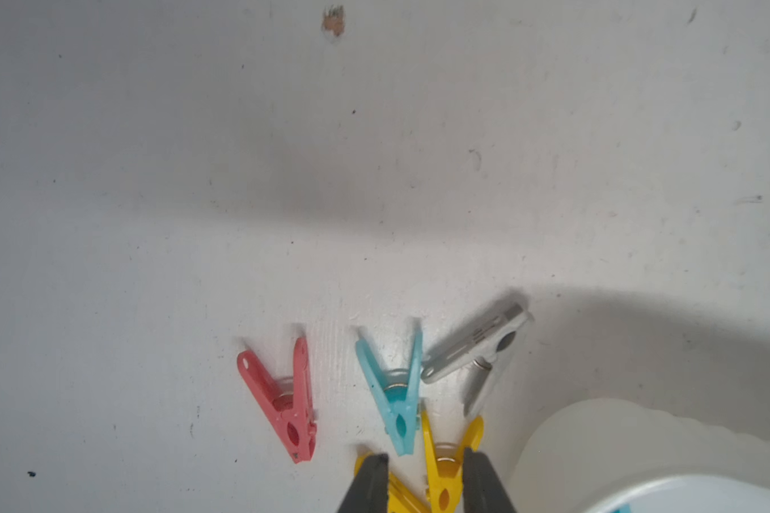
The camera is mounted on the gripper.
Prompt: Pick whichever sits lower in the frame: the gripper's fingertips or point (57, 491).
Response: point (57, 491)

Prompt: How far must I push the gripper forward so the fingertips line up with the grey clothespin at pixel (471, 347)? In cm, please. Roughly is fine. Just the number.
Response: 8

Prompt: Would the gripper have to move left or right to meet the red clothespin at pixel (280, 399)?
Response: left

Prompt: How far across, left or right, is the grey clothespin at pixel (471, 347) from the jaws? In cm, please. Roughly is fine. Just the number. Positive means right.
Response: +4

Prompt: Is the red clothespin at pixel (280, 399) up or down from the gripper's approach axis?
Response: down

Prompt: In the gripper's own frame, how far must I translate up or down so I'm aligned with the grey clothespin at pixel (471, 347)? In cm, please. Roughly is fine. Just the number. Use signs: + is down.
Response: +4

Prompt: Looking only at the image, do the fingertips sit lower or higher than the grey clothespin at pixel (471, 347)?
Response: lower

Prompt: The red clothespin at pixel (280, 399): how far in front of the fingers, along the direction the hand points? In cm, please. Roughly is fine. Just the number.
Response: 7

